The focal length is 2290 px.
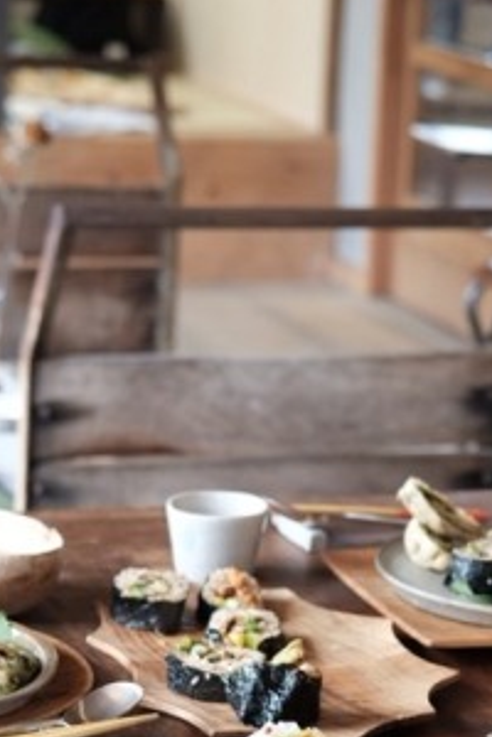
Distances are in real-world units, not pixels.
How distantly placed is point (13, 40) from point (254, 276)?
193 cm

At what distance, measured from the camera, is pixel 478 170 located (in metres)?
7.23

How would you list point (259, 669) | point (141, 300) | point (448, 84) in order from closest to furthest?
point (259, 669) → point (141, 300) → point (448, 84)

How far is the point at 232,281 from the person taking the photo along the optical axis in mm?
7446

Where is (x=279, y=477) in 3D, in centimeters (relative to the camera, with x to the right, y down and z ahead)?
(4, 14, 289)

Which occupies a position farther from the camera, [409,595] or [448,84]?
[448,84]

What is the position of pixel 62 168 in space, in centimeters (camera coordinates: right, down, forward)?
(-55, -60, 702)

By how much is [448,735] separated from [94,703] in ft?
0.88

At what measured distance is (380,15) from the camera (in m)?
7.44

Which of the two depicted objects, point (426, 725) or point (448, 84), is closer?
point (426, 725)

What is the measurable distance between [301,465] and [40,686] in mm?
1209

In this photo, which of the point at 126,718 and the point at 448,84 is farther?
the point at 448,84

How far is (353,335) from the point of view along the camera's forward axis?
6.74m

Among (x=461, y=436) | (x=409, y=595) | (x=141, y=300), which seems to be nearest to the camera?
(x=409, y=595)

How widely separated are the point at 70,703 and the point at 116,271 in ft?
8.03

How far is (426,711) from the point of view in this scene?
5.71 feet

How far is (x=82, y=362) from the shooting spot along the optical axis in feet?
9.21

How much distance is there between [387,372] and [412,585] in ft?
3.23

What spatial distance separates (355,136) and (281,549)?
5501mm

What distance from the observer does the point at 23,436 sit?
9.20 ft

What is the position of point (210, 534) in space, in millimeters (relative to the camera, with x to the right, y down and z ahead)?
(-31, 145, 2000)

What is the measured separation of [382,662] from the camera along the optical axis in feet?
6.04

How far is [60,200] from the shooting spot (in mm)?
4035
